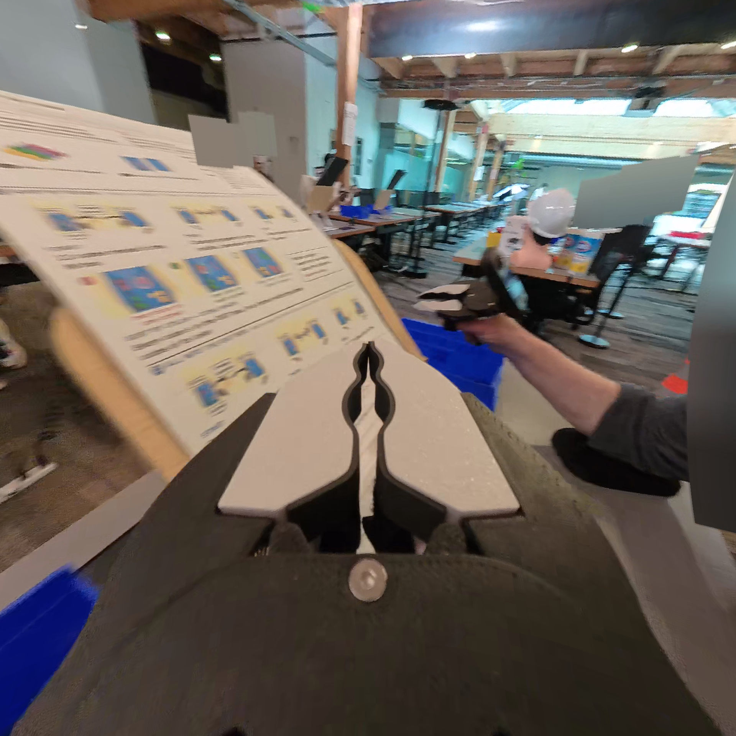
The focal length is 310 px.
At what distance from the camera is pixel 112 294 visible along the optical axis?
194 mm

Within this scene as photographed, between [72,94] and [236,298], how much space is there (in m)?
4.815

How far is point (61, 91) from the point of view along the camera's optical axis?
3.013m

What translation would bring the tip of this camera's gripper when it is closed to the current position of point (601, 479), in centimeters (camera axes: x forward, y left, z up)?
(35.1, -37.3, -18.9)

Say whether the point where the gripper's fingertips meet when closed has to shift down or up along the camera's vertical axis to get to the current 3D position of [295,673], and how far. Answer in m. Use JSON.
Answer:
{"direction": "down", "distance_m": 0.050}

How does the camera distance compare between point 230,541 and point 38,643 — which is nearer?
point 230,541

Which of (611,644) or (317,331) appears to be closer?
(611,644)

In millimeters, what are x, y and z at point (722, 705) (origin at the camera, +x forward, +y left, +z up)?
(288, -331, -315)

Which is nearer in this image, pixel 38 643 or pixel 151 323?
pixel 151 323

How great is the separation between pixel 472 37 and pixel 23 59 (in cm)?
427.6

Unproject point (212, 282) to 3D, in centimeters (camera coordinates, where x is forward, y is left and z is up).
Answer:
(25.0, 12.6, 6.9)

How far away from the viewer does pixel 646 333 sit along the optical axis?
325.4 centimetres

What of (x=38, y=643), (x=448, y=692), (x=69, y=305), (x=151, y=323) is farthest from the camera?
(x=38, y=643)

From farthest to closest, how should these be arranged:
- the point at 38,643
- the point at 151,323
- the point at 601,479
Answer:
the point at 601,479
the point at 38,643
the point at 151,323

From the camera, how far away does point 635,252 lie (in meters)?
1.884

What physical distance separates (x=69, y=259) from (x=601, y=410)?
0.646m

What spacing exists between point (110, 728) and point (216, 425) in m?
0.187

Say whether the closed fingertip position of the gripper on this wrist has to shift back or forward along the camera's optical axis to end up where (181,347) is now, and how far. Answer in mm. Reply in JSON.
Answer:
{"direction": "forward", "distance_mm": 69}

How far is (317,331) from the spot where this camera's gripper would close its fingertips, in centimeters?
17.9

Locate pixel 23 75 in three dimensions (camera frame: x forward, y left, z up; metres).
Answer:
(2.775, 3.092, 2.627)

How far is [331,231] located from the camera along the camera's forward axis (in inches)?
102.70

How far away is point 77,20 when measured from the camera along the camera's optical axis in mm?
2972

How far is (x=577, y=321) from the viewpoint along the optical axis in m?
2.123

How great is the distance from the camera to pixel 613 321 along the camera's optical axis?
137.20 inches

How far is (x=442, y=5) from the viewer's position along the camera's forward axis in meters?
3.283

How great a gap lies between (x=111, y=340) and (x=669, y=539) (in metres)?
0.672

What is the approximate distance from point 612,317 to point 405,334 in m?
4.251
